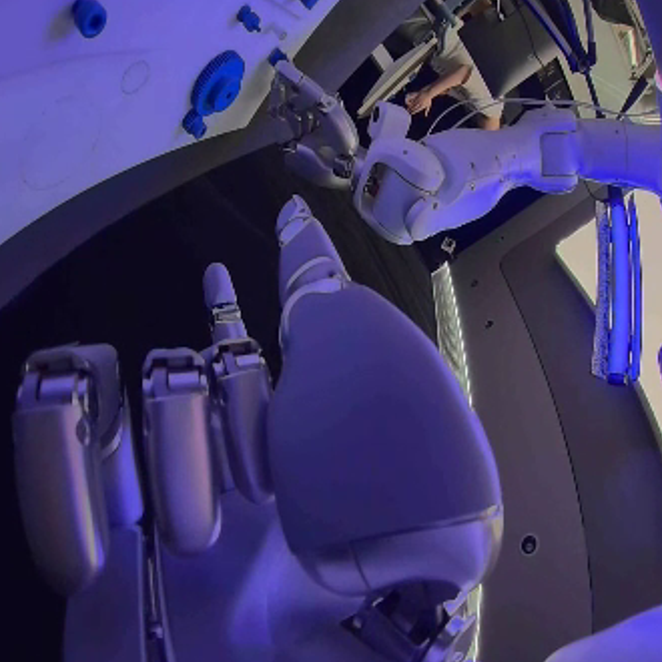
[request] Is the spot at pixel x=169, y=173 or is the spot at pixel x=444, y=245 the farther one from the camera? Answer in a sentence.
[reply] I think the spot at pixel x=444, y=245.
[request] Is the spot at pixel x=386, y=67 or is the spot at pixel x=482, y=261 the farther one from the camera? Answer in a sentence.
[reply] I think the spot at pixel x=482, y=261.
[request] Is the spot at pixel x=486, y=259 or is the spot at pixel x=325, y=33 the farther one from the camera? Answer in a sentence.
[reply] I think the spot at pixel x=486, y=259.
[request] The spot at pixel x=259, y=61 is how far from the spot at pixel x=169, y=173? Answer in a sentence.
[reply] That's roughly 16 centimeters.
